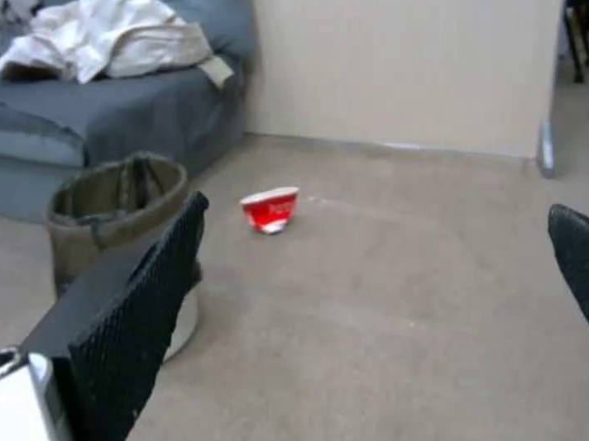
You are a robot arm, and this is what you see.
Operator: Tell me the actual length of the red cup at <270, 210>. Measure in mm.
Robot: 135
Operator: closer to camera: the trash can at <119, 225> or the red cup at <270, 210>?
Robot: trash can
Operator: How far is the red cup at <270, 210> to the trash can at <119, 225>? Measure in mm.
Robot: 502
